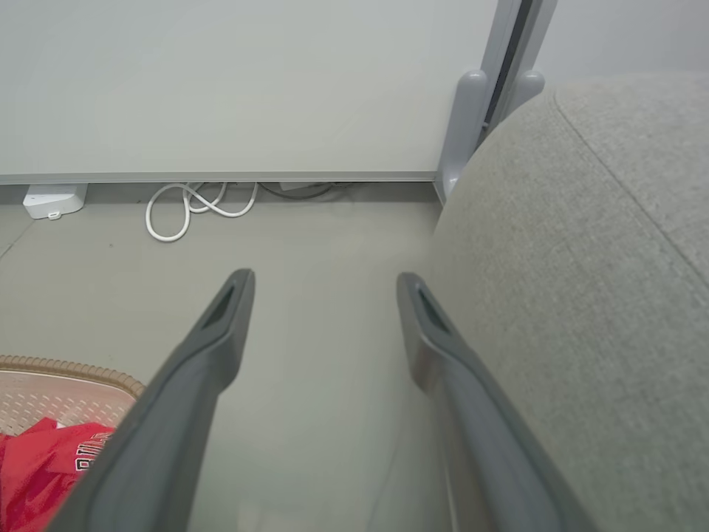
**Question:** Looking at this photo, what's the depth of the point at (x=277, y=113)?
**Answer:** 521 millimeters

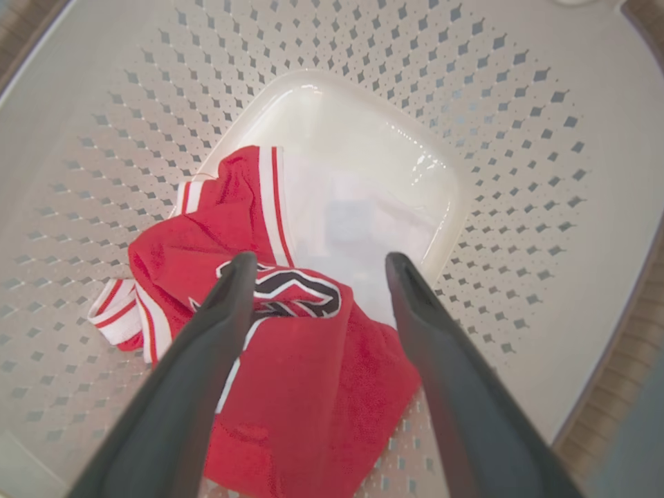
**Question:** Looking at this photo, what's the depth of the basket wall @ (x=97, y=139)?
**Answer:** 170 millimeters

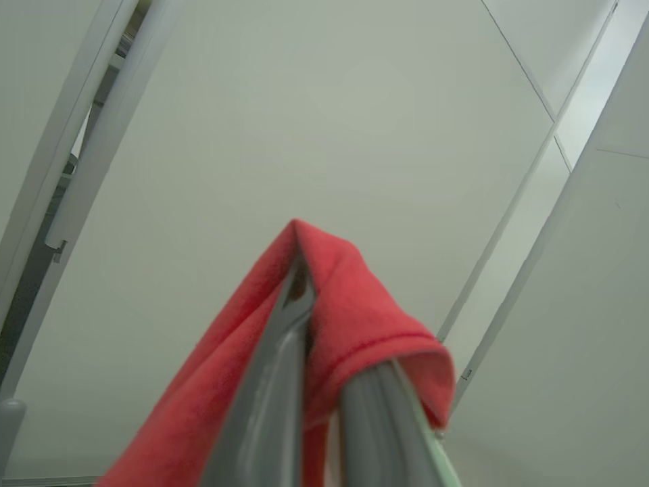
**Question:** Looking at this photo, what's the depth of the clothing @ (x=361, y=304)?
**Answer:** 79 millimeters

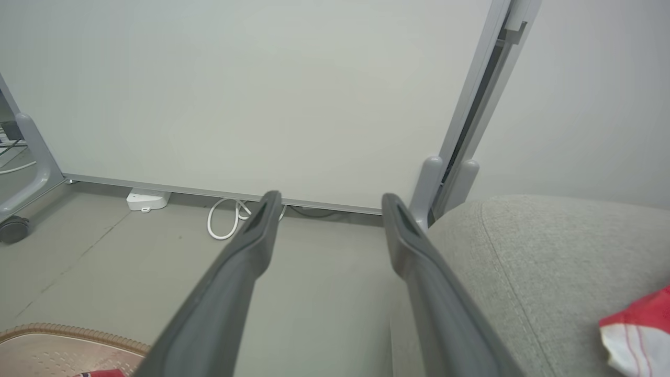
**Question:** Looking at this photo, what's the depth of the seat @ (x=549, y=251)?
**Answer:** 200 millimeters

